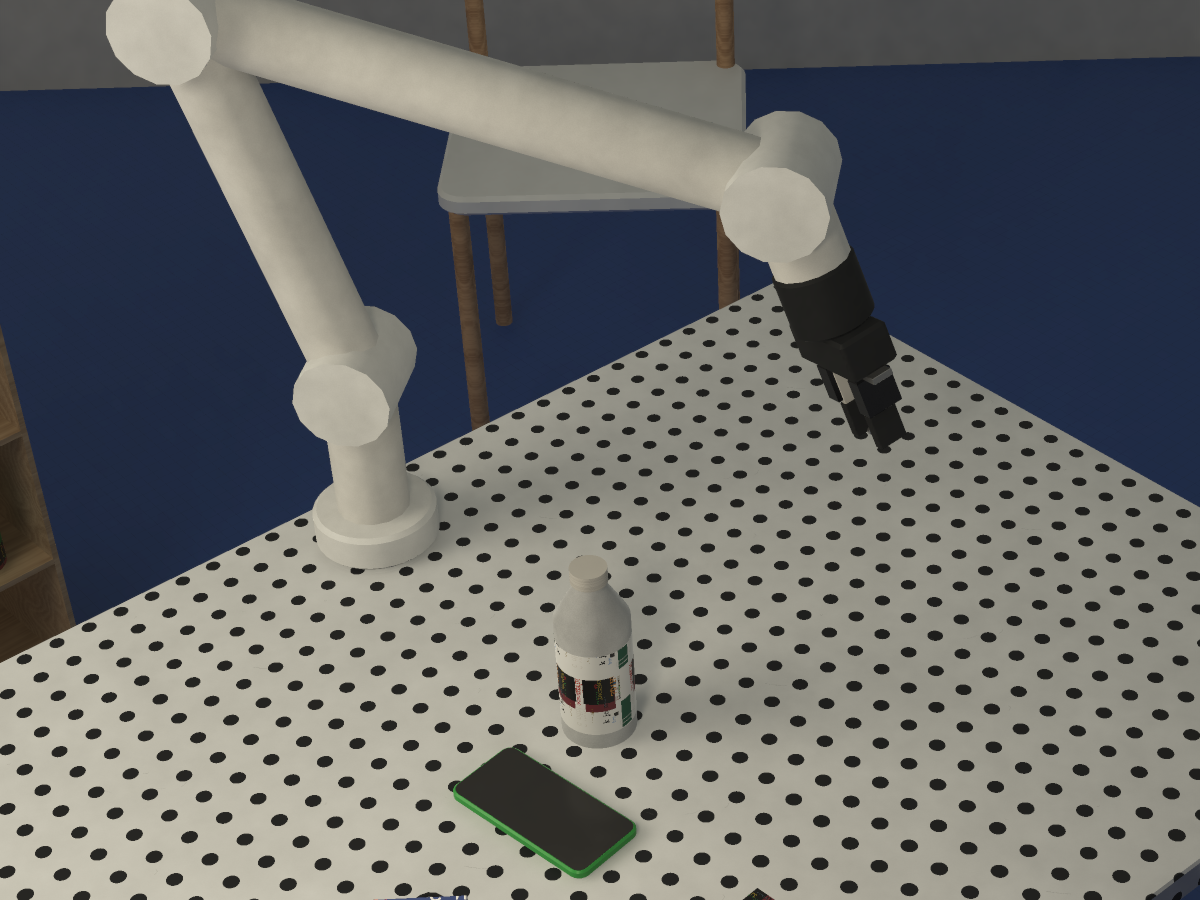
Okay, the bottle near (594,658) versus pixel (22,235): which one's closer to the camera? bottle near (594,658)
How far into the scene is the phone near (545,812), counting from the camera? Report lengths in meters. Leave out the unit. 1.72
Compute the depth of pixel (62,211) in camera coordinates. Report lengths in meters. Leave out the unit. 4.11
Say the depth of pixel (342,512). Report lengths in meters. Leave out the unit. 1.99
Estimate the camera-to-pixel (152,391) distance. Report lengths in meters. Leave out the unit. 3.61
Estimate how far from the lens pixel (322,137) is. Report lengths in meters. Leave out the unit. 4.29
